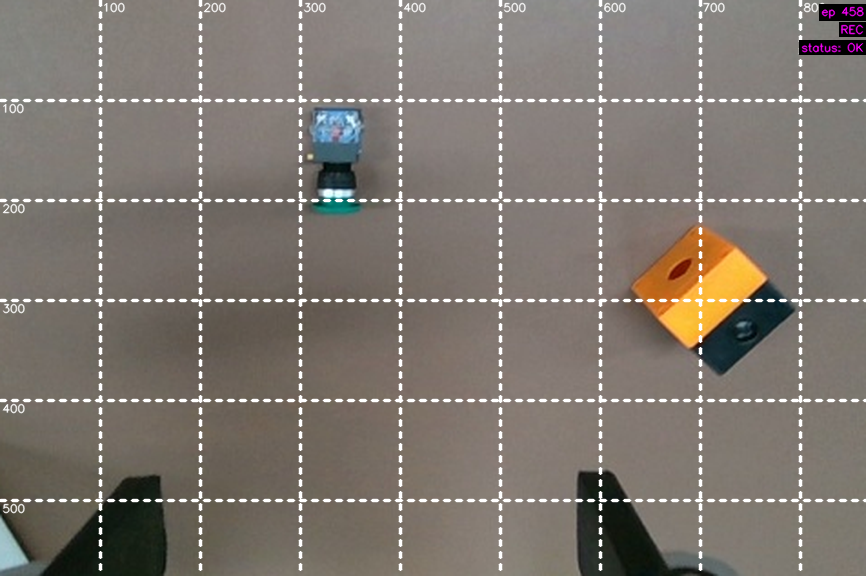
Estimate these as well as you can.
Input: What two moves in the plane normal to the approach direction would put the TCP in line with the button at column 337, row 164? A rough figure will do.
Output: Left by 45 mm, then up by 66 mm.
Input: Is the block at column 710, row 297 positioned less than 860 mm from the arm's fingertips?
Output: Yep.
